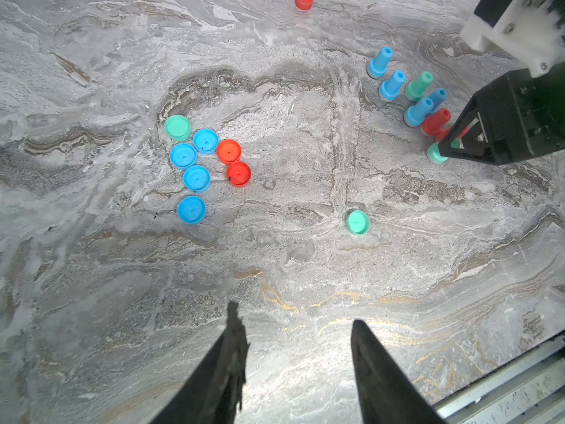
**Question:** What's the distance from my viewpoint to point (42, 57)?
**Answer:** 26.5 centimetres.

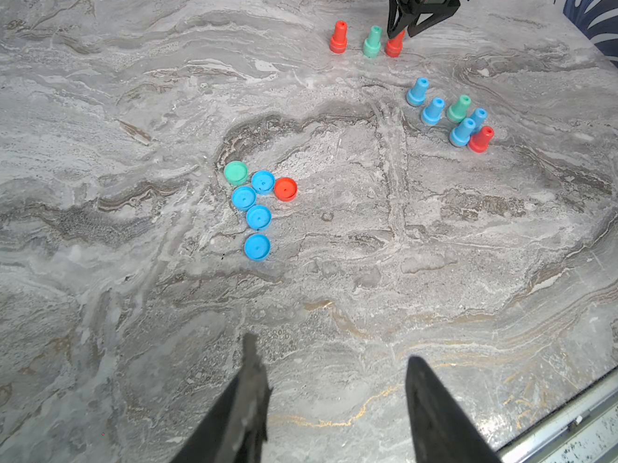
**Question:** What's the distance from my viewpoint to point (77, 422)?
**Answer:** 27.5 centimetres.

